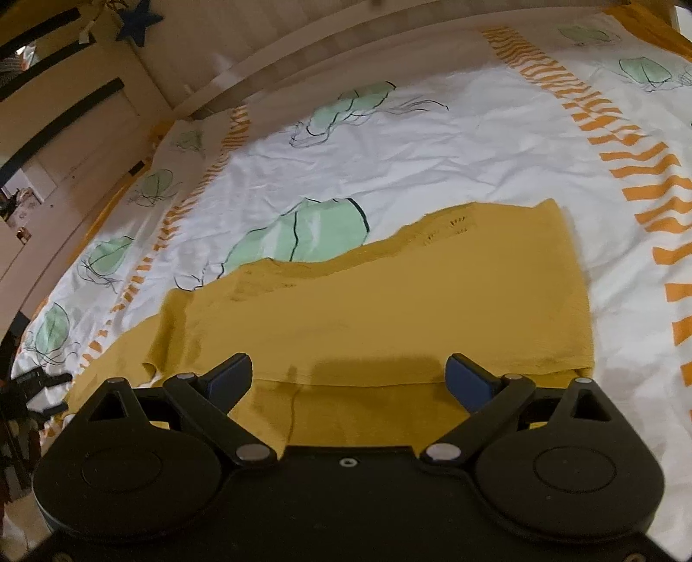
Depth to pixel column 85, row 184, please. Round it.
77 cm
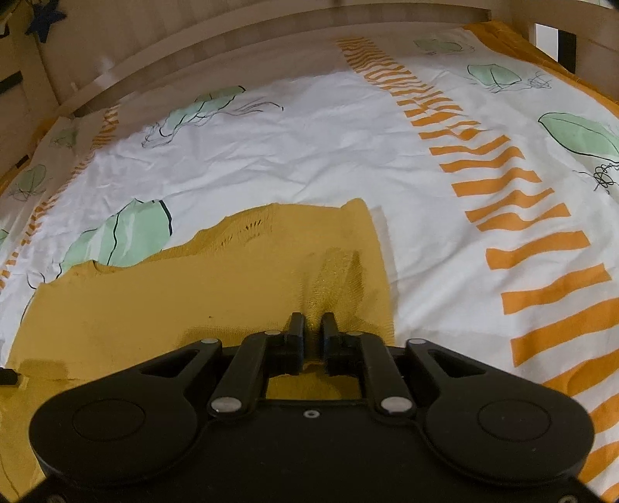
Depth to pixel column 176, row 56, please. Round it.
72 cm
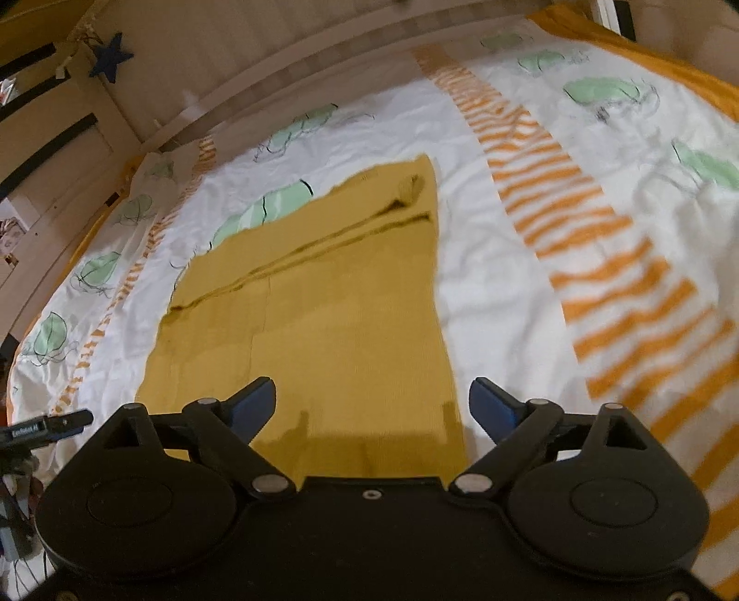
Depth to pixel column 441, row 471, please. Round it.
17 cm
